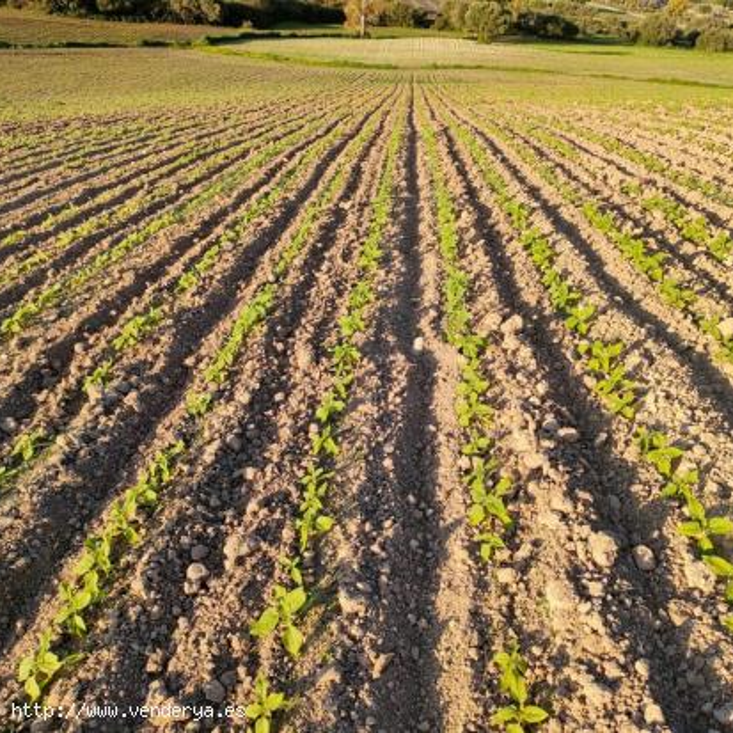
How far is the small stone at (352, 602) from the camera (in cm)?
395.1
